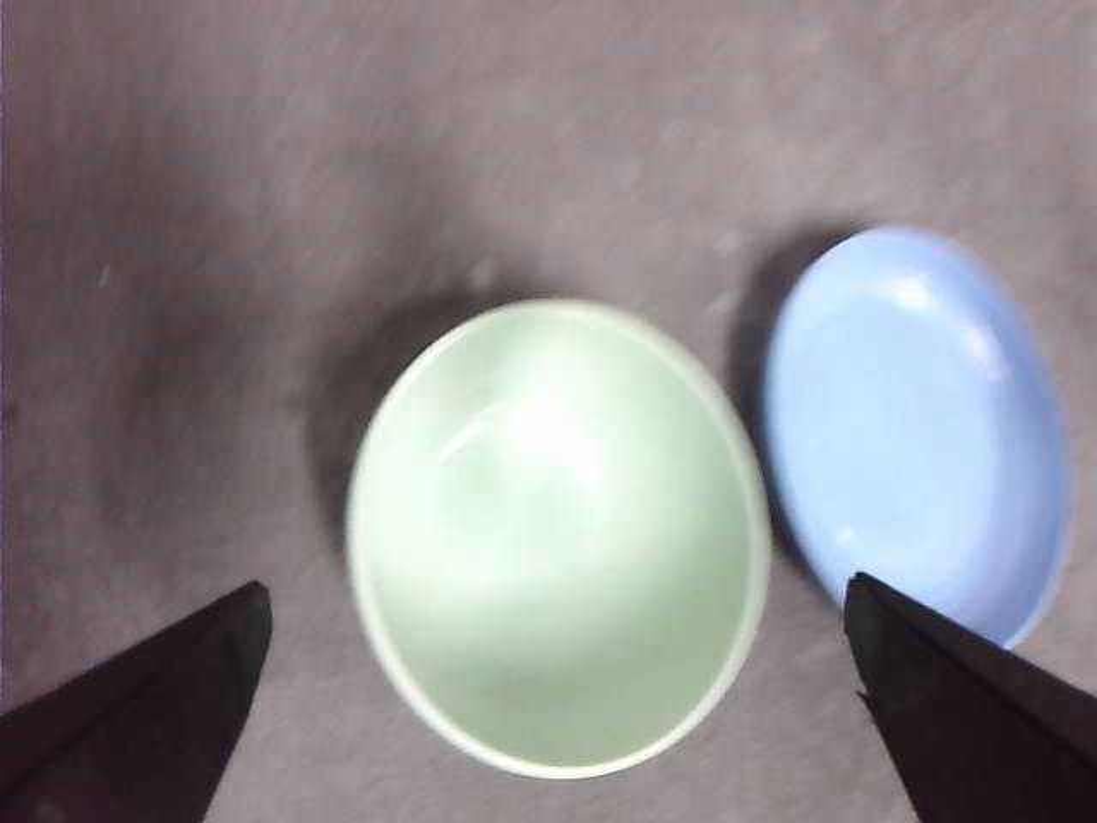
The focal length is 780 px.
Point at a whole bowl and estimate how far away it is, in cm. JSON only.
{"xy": [557, 537], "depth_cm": 28.1}
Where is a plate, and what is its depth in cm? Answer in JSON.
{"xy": [921, 434], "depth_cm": 38.5}
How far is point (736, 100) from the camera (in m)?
0.371
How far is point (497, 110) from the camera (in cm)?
30.7
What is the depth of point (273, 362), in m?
0.249
